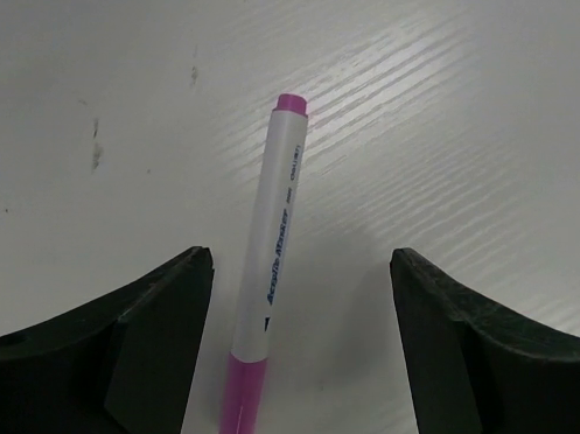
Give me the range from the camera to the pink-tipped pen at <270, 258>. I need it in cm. 15.8 centimeters
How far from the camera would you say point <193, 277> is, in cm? 13.4 centimeters
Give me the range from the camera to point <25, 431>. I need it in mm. 63 millimeters
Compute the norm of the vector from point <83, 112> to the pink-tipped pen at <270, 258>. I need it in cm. 8.4 centimeters
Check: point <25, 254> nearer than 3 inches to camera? No
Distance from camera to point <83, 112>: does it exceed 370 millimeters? No
